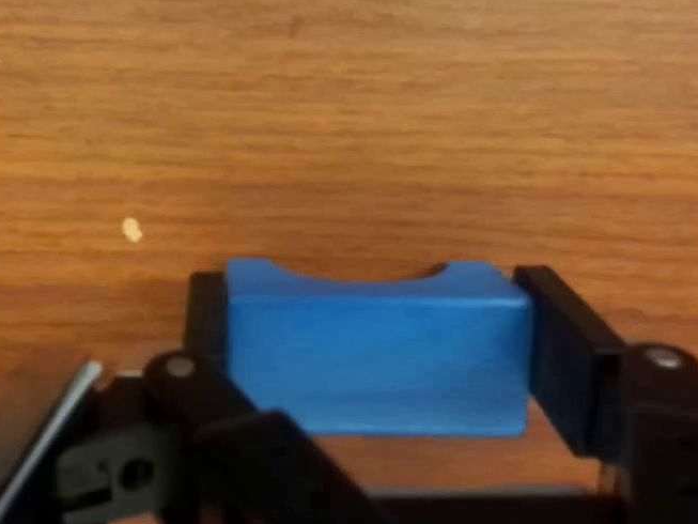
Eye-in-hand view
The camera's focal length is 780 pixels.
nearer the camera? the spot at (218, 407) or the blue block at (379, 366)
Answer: spot at (218, 407)
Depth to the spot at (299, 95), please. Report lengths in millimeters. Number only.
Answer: 173
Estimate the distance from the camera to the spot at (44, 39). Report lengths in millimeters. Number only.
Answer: 165
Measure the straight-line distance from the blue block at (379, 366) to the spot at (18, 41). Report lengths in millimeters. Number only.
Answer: 105
